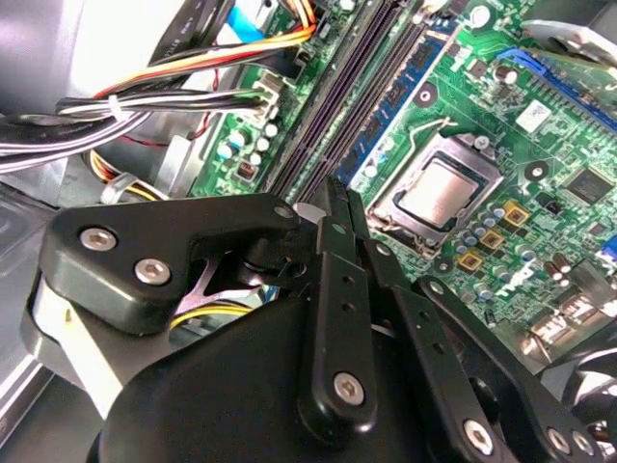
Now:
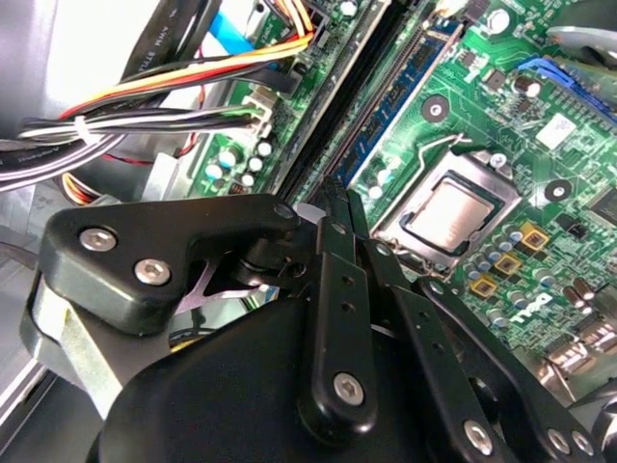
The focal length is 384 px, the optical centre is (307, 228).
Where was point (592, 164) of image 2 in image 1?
[566, 146]
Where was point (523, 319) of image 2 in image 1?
[507, 293]
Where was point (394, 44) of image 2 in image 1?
[388, 36]
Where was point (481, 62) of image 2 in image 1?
[465, 52]
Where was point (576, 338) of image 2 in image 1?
[556, 311]
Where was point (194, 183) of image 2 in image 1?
[205, 164]
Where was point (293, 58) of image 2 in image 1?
[298, 48]
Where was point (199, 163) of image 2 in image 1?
[210, 144]
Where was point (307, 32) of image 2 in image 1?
[310, 24]
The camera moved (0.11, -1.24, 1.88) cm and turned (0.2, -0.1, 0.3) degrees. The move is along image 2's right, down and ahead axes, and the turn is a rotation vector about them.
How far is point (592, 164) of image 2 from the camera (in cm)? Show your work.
In image 1: (566, 146)
Lens distortion: small
Without the rotation = (566, 146) rotated by (-0.2, 0.1, -0.3) degrees = (566, 146)
Parallax in x = 566 - 592 = -26 px
Pixels from centre = 566 - 307 = 259 px
Depth = (focal length * move right - pixels from centre * move ahead) / parallax = (384 * 0.11 - 259 * 1.88) / (-26) = (42.24 - 486.92) / (-26) = -444.68 / (-26) = 17.1 cm
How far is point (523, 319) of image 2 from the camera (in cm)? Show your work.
In image 1: (507, 293)
Lens distortion: small
Without the rotation = (507, 293) rotated by (-0.2, 0.1, -0.3) degrees = (508, 293)
Parallax in y = 293 - 319 = -26 px
Pixels from centre = 293 - 228 = 65 px
Depth = (focal length * move down - pixels from centre * move ahead) / parallax = (384 * (-1.24) - 65 * 1.88) / (-26) = (-476.16 - 122.2) / (-26) = -598.36 / (-26) = 23.0 cm
